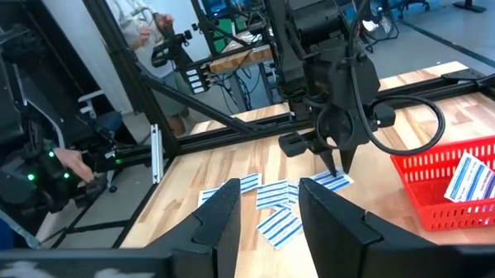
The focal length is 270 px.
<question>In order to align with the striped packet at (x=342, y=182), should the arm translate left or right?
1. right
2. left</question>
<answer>1</answer>
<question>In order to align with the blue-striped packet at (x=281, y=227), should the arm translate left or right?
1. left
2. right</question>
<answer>2</answer>
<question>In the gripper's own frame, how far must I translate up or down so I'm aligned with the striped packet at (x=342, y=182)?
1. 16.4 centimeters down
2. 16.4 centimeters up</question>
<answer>1</answer>
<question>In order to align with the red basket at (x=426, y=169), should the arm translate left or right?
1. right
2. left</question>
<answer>1</answer>
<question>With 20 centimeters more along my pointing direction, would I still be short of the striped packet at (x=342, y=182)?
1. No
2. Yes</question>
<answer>2</answer>
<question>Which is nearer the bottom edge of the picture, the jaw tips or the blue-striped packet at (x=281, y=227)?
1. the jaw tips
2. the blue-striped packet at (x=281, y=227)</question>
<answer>2</answer>
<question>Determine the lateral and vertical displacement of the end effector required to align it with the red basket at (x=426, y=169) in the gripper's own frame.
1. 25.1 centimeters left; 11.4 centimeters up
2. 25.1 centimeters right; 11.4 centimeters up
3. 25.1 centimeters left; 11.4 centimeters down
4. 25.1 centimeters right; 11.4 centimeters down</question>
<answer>4</answer>
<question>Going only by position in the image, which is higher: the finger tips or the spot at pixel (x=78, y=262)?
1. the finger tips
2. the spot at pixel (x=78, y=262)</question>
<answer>1</answer>
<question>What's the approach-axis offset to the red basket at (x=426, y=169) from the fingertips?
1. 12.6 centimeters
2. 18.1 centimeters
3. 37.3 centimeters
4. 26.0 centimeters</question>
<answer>4</answer>
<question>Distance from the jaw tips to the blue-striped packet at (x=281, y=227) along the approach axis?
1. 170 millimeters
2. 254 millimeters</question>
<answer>2</answer>
